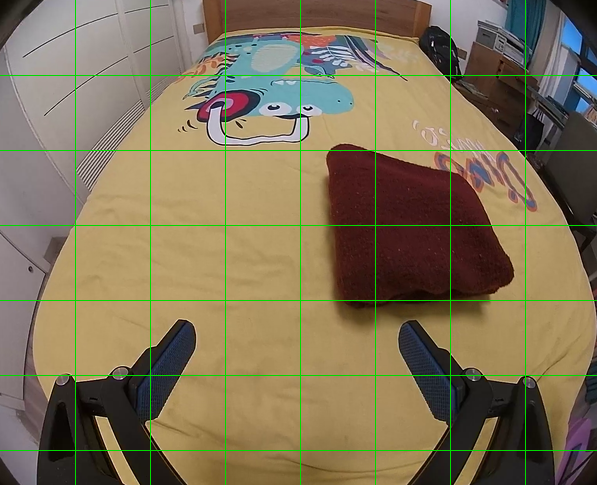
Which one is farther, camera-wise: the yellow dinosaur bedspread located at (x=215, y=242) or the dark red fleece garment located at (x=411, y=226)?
yellow dinosaur bedspread
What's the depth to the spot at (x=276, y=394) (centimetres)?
23.5
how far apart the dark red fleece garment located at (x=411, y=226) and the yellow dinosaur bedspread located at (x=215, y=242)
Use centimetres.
26.9
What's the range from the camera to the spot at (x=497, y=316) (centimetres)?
26.9
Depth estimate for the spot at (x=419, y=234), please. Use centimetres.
26.3
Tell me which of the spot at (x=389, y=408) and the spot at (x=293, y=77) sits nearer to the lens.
spot at (x=389, y=408)
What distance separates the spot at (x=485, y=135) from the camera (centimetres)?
57.9
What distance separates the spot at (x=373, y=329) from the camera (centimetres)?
27.6
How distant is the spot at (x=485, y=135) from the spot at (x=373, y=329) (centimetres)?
79.2
